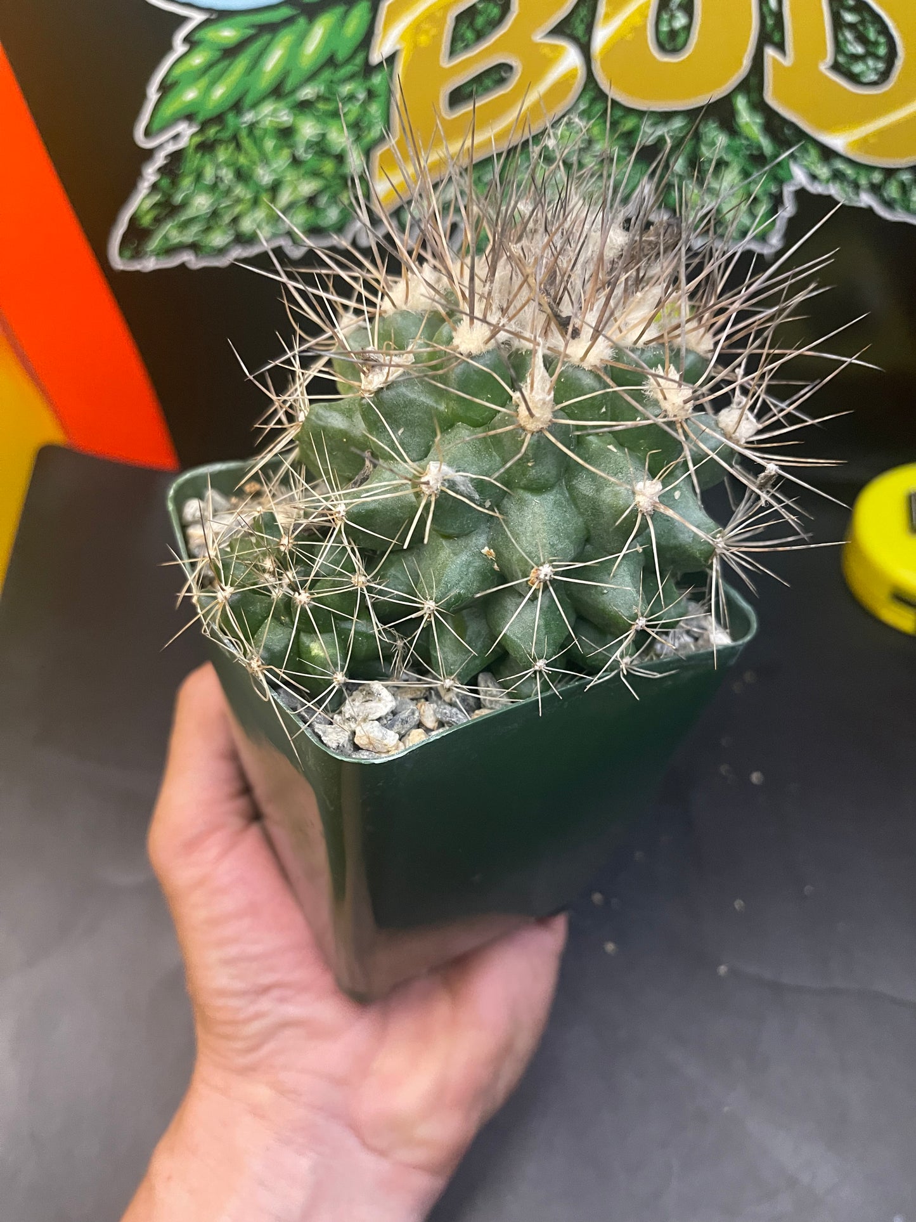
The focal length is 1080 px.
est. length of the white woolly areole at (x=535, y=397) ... 15 mm
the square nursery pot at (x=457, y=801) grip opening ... 89 mm
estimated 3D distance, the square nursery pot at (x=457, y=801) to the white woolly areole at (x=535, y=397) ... 85 mm
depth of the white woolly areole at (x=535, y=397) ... 188 mm
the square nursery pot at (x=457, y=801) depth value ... 223 mm
